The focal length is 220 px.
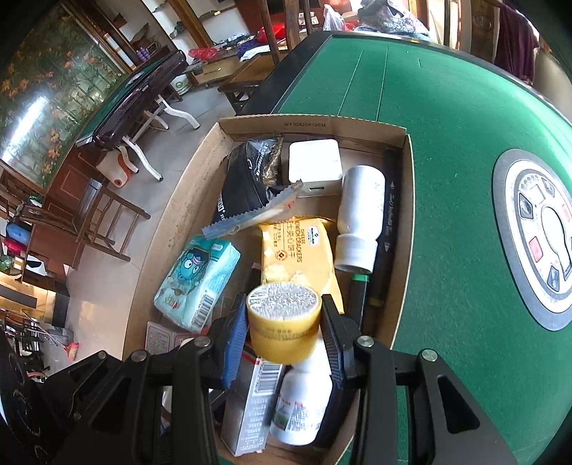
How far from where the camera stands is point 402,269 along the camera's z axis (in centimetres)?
13.0

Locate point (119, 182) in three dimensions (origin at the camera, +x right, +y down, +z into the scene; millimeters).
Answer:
(-1711, -623, 1765)

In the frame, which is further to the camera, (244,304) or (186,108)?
(186,108)

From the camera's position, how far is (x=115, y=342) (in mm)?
1155

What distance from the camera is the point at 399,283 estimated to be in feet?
0.425

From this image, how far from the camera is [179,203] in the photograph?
202 millimetres

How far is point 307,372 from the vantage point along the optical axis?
121 millimetres

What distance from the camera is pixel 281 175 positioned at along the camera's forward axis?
211mm

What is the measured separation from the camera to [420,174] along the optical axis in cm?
18.0

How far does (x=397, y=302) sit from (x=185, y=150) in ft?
6.182

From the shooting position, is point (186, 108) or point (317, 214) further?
point (186, 108)

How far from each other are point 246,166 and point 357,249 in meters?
0.096

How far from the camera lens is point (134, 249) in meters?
1.371

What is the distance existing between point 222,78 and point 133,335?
2.485 metres

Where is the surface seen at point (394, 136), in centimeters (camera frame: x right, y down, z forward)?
(10.1, -9.7, 16.6)

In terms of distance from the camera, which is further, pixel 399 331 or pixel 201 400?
pixel 399 331

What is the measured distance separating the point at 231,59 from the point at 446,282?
2.351 metres

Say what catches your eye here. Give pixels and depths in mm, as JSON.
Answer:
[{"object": "yellow tape roll", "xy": [284, 322], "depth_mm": 94}, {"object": "green counter", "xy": [447, 150], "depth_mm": 178}, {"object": "cracker packet", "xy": [297, 250], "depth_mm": 151}]
